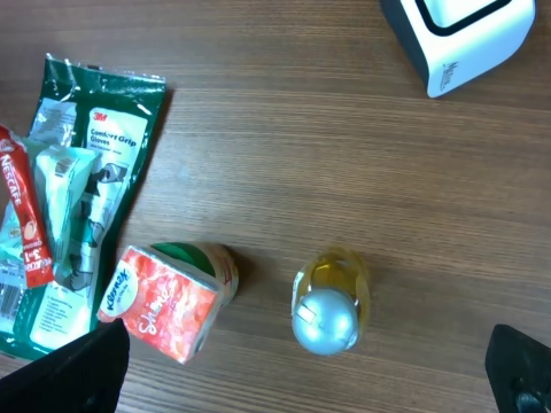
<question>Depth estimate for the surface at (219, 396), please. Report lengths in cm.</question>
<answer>34.9 cm.</answer>
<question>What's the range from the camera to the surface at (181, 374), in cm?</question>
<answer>35.9 cm.</answer>
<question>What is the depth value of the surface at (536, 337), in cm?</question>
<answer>29.0 cm.</answer>
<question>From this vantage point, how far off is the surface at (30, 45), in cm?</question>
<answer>42.8 cm.</answer>
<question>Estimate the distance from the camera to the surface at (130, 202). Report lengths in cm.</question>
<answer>38.4 cm.</answer>
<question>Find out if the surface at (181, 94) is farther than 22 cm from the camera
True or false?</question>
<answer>True.</answer>
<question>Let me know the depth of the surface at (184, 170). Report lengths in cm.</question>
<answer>37.4 cm.</answer>
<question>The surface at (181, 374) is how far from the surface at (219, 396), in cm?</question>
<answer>4.2 cm.</answer>
